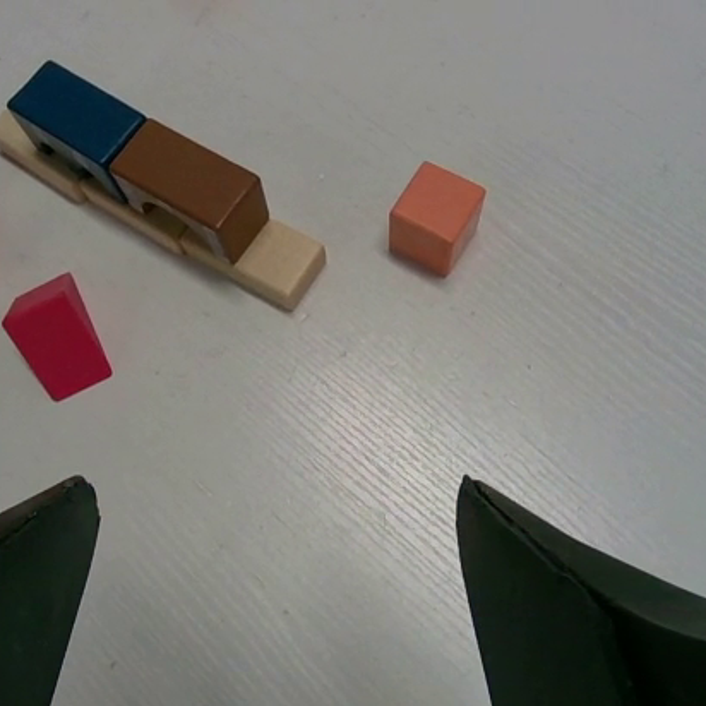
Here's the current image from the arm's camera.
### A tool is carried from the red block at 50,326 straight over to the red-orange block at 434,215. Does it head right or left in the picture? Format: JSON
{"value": "right"}

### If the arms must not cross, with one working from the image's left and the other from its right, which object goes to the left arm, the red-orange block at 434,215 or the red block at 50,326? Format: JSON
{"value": "the red block"}

